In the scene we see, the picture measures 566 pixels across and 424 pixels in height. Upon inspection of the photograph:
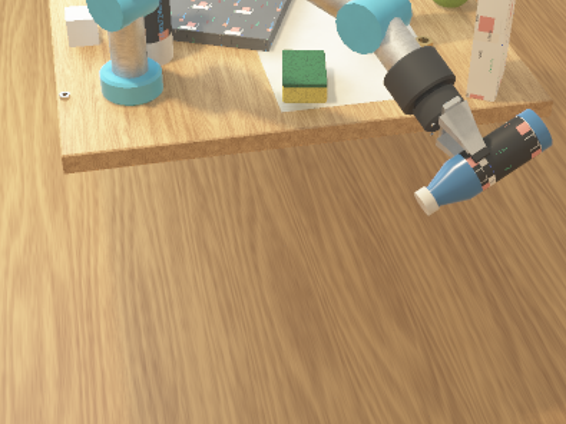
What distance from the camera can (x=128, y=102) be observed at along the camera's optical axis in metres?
1.376

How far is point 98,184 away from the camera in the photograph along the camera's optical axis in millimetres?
2263

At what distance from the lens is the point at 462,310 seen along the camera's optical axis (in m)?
1.948

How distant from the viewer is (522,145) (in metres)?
1.089

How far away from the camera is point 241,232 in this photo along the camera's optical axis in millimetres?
2132

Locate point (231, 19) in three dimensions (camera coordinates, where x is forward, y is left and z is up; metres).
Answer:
(1.533, 0.077, 0.290)

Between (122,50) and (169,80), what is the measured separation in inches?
4.15

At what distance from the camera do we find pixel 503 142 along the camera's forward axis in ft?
3.576

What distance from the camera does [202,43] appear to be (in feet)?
4.968

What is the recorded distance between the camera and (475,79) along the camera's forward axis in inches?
54.50

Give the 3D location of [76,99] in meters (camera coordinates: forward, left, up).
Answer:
(1.396, 0.277, 0.152)

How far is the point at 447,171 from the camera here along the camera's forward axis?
1.095m

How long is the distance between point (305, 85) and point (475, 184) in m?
0.362

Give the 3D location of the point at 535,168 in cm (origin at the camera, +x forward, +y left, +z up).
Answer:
(230.9, -58.4, 10.1)
